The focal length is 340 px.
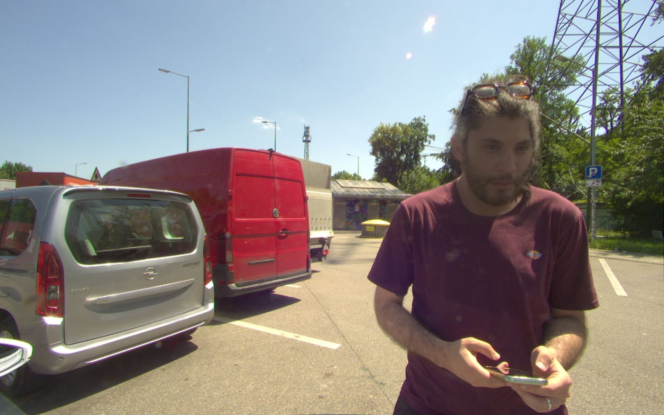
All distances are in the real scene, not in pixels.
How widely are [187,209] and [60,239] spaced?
1.25 m

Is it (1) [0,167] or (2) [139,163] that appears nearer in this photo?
(2) [139,163]

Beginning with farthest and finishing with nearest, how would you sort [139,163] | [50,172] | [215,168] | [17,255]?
1. [50,172]
2. [139,163]
3. [215,168]
4. [17,255]

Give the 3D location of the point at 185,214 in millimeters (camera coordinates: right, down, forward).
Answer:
(-1676, 4, 3885)

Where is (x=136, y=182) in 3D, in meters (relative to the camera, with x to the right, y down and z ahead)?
(-3.74, -0.58, 6.50)

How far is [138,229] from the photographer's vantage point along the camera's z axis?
3263 millimetres

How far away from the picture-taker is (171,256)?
11.6 ft

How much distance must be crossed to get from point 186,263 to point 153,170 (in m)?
3.36

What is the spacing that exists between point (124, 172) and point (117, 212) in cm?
448

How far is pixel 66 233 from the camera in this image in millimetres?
2784

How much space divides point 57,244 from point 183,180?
9.68 ft

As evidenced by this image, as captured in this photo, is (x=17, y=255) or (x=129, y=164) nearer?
(x=17, y=255)

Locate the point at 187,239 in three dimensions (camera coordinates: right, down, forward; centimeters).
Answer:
(-165, 28, 389)

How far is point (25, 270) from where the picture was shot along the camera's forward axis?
8.98 feet

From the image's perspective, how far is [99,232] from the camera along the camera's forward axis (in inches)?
129

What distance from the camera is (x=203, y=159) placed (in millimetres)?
5321

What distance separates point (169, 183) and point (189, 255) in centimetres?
253

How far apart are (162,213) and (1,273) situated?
133cm

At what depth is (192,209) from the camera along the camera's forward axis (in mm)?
3880

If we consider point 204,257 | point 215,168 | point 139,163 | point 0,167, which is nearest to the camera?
point 204,257

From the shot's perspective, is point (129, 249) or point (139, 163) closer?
point (129, 249)

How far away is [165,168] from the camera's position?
597 cm

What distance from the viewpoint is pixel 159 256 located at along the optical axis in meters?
3.37
